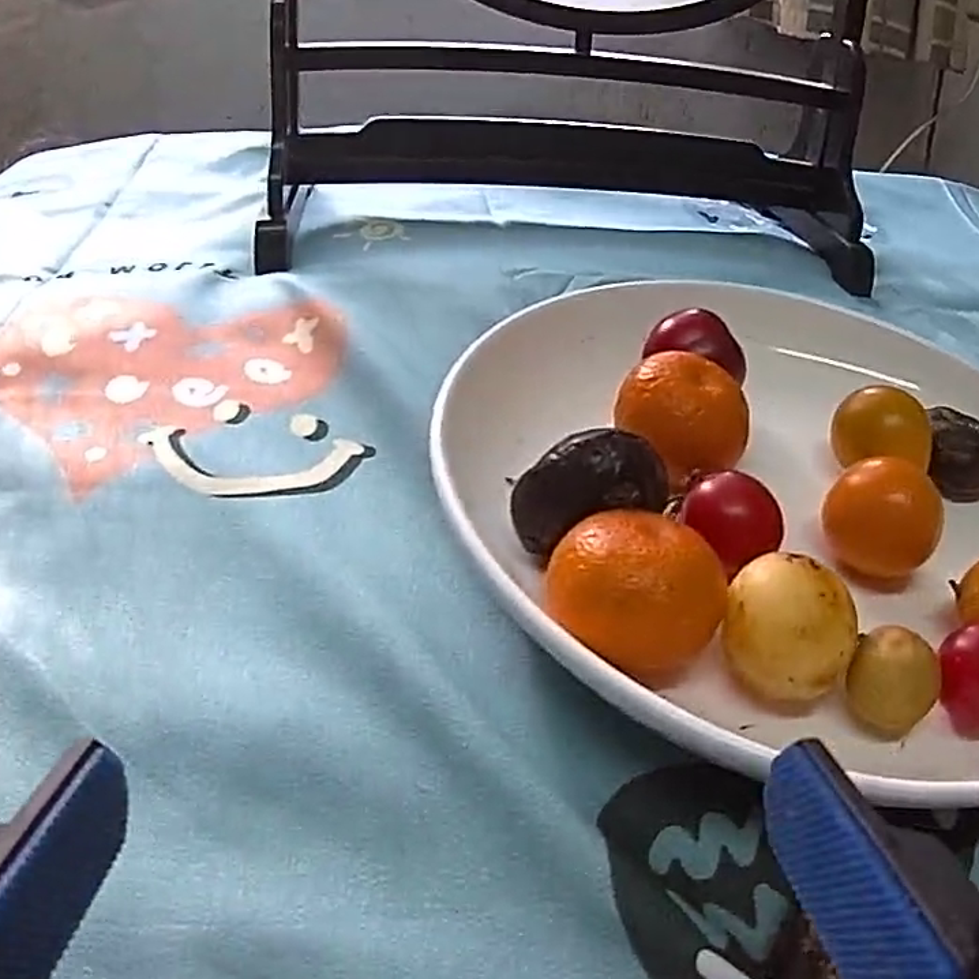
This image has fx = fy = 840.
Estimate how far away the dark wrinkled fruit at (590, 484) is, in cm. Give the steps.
Real size ~ 4.3 cm
Edge pixels: (512, 520), (657, 454)
Size in the image = sqrt((657 - 512)**2 + (520 - 454)**2) = 159 px
Depth = focal length * real size / size in the image = 840 * 4.3 / 159 = 22.7 cm
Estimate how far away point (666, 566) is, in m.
0.195
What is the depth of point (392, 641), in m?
0.221
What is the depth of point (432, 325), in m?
0.356
